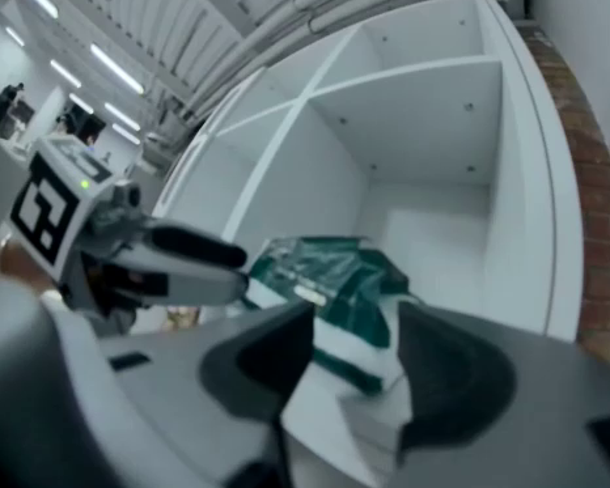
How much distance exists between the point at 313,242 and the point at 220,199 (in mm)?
514

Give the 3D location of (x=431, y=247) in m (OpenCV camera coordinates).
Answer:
(0.214, 0.013, 0.296)

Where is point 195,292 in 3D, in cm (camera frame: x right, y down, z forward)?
(-7.9, 3.6, 14.1)

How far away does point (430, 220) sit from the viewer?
12.11 inches

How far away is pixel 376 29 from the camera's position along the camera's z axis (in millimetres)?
267

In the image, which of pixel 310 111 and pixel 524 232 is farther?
pixel 310 111

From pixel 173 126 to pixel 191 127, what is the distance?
0.654m

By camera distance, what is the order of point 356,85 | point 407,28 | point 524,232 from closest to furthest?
1. point 524,232
2. point 356,85
3. point 407,28

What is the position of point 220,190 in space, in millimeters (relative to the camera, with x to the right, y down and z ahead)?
(-267, -158, 596)

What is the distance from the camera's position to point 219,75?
4.755 feet

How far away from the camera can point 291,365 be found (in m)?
0.099

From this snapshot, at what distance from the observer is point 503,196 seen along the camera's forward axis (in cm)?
13.1

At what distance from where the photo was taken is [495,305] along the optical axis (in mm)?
122

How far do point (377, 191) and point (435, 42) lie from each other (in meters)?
0.380

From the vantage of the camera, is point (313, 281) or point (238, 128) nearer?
point (313, 281)

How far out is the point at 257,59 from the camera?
1.128 metres

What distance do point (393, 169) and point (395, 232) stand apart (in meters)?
0.123

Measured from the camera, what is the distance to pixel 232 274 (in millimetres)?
158

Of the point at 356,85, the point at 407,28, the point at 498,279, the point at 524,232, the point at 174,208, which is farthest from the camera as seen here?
the point at 174,208

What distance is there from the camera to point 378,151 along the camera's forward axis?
0.298m

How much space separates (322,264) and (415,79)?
0.716 ft

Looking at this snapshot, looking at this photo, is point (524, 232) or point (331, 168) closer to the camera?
point (524, 232)

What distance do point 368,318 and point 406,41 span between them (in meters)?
0.551
